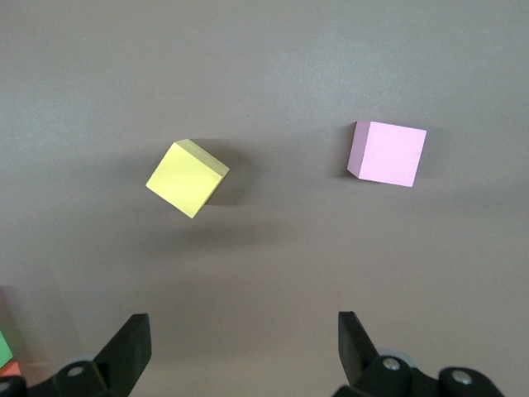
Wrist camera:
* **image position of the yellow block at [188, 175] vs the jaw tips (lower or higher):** higher
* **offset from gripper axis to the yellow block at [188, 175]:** 72 millimetres left, 64 millimetres up
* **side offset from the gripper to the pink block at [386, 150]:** 136 millimetres right
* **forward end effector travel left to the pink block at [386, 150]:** 176 millimetres
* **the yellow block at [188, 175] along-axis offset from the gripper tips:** 191 millimetres
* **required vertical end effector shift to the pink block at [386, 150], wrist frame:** 90 millimetres up
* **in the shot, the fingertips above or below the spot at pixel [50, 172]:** below
